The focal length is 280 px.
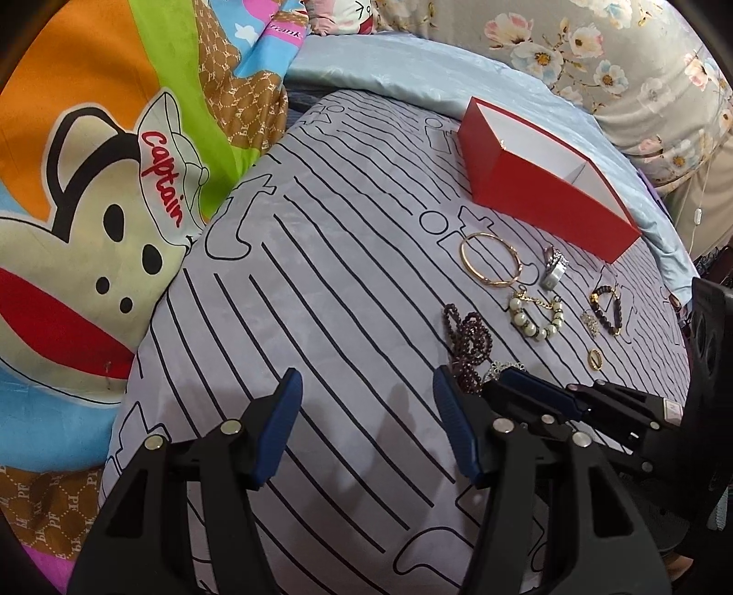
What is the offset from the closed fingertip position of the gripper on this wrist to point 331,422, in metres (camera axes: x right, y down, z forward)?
(-0.017, 0.029, 0.002)

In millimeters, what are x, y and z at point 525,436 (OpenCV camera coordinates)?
(48, 42, 67)

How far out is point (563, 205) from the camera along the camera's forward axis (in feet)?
0.72

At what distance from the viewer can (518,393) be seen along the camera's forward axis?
130 millimetres

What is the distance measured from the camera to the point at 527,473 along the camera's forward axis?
5.3 cm

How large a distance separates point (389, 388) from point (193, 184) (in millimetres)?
222

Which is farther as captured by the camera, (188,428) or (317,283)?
(317,283)

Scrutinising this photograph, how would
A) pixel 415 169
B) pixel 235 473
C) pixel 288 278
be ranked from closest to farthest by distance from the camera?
pixel 235 473
pixel 288 278
pixel 415 169

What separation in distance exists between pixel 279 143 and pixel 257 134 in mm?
81

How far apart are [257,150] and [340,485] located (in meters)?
0.35

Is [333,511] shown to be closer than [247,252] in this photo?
Yes

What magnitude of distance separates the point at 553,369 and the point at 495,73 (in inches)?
40.51

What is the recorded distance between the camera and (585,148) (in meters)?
0.45

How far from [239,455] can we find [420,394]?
108 mm

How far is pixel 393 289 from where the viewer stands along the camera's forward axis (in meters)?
0.18

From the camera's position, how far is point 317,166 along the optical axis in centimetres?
23.0

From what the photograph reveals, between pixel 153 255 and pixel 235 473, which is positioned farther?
pixel 153 255

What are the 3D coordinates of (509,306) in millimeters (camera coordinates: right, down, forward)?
(107, 7, 193)

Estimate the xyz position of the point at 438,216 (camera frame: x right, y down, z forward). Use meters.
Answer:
(0.060, -0.068, 0.225)

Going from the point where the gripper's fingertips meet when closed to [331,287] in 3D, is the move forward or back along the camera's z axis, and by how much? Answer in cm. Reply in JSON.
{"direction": "forward", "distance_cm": 4.1}

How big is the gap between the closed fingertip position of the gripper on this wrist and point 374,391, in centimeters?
2.3

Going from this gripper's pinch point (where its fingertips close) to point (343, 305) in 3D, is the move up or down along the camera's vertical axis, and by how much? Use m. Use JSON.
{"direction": "up", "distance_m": 0.030}

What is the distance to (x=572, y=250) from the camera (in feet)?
0.82

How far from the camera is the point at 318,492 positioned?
11.2 cm

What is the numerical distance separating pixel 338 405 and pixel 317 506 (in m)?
0.06

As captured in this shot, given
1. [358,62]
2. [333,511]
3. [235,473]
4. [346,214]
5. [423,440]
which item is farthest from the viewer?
[358,62]

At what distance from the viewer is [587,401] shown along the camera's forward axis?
0.12m
